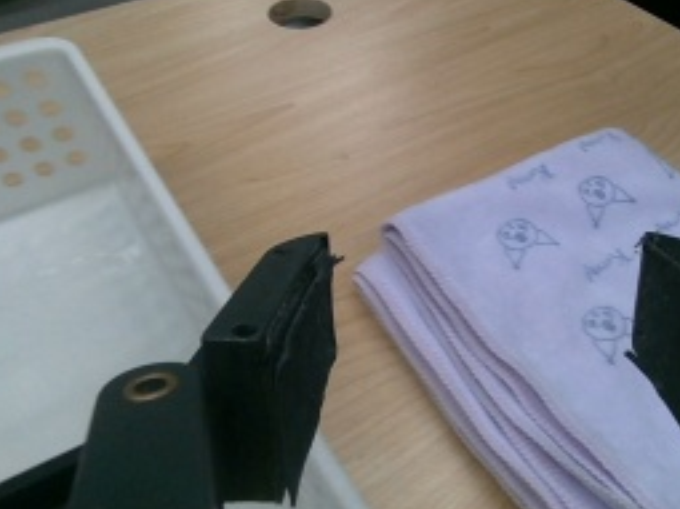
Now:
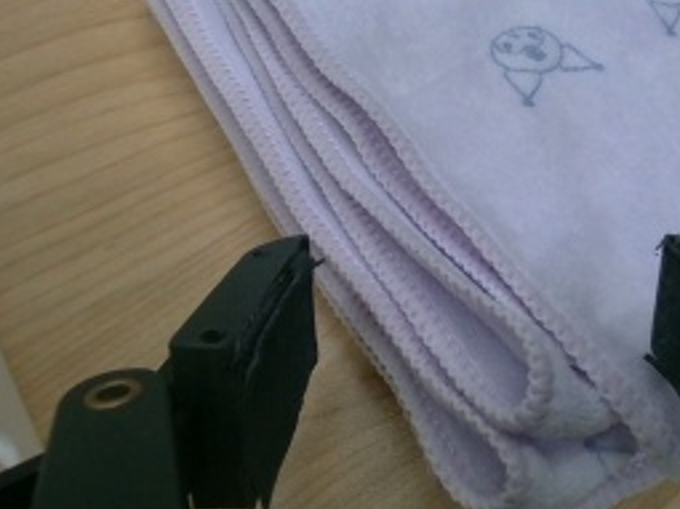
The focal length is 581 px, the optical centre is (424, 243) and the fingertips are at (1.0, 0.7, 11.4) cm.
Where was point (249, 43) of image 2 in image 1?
[439, 329]
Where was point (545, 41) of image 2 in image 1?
[614, 316]
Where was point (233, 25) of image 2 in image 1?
[427, 316]
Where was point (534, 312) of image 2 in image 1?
[638, 500]
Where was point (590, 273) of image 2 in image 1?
[663, 472]
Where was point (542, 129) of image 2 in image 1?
[621, 378]
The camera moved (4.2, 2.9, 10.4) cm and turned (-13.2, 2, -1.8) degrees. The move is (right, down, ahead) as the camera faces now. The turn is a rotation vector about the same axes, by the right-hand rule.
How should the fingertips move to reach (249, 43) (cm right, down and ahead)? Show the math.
Same point in image 1: (439, 329)
Lens distortion: small
With the camera's turn undone = (439, 329) rotated by (13.2, -2, 1.8) degrees = (418, 195)
Parallax in x = 418 - 249 = 169 px
Pixels from centre = 418 - 424 = -6 px
Depth = (focal length · move right - pixels from centre · move ahead) / parallax = (581 · 4.2 - (-6) · 10.4) / 169 = (2440.2 - (-62.4)) / 169 = 2502.6 / 169 = 14.8 cm
Right of the camera = (x - centre x) · depth / focal length = (249 - 424) · 14.8 / 581 = -4.5 cm
Down from the camera = (y - centre y) · depth / focal length = (43 - 243) · 14.8 / 581 = -5.1 cm
Offset = (right, down, depth) - fingertips = (-4.5, -5.1, 14.8) - (1.0, 0.7, 11.4) = (-5.5, -5.8, 3.4) cm
If I closed now, would that point be between the fingertips? no
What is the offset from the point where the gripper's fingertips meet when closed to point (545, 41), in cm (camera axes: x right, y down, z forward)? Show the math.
Same point in image 1: (614, 316)
Lens distortion: small
With the camera's turn undone = (614, 316) rotated by (13.2, -2, 1.8) degrees = (591, 187)
Parallax in y = 187 - 41 = 146 px
Pixels from centre = 187 - 243 = -56 px
Depth = (focal length · move down - pixels from centre · move ahead) / parallax = (581 · 2.9 - (-56) · 10.4) / 146 = (1684.9 - (-582.4)) / 146 = 2267.3 / 146 = 15.5 cm
Right of the camera = (x - centre x) · depth / focal length = (545 - 424) · 15.5 / 581 = 3.2 cm
Down from the camera = (y - centre y) · depth / focal length = (41 - 243) · 15.5 / 581 = -5.4 cm
Offset = (right, down, depth) - fingertips = (3.2, -5.4, 15.5) - (1.0, 0.7, 11.4) = (2.2, -6.1, 4.1) cm
If I closed now, would that point be between the fingertips? no
